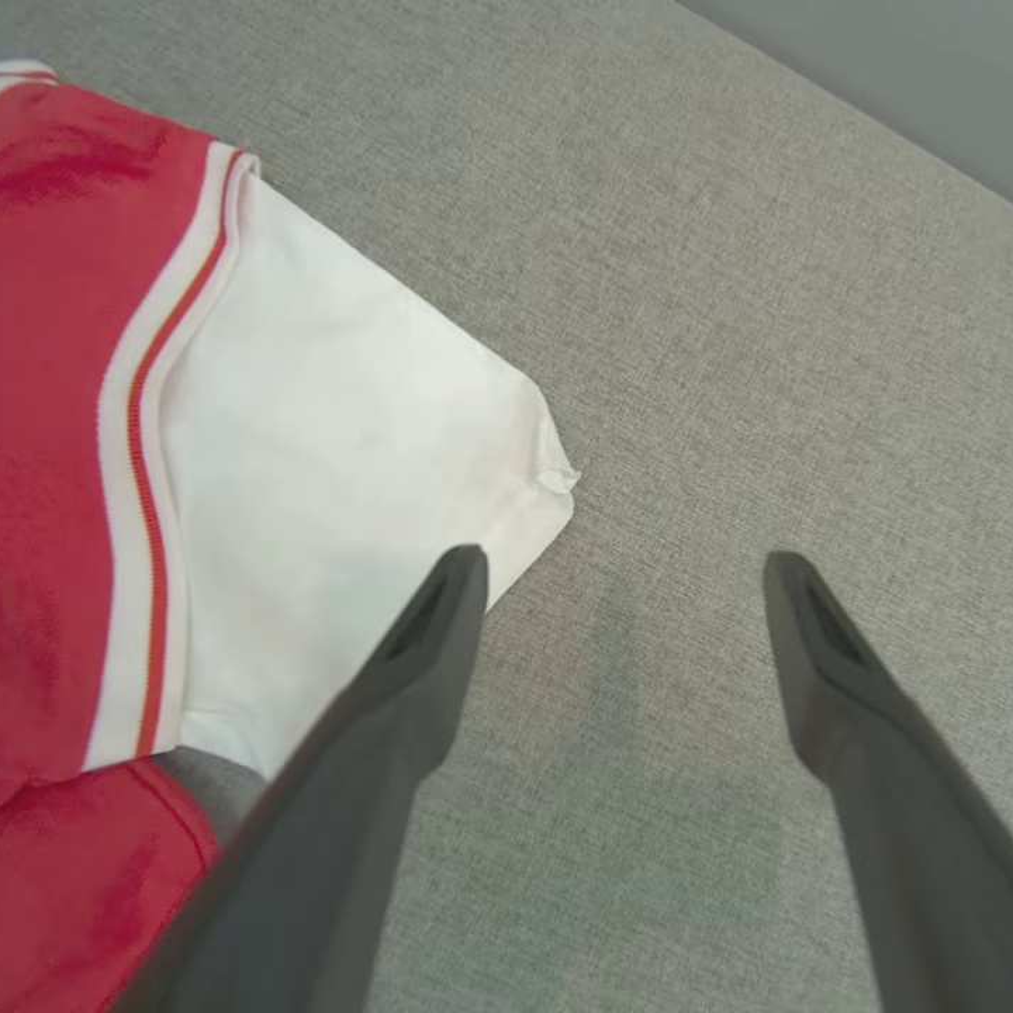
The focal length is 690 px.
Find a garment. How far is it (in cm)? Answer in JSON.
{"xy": [109, 445], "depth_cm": 16.9}
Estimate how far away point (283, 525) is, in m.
0.179
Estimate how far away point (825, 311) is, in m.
0.226
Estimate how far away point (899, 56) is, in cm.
41.6
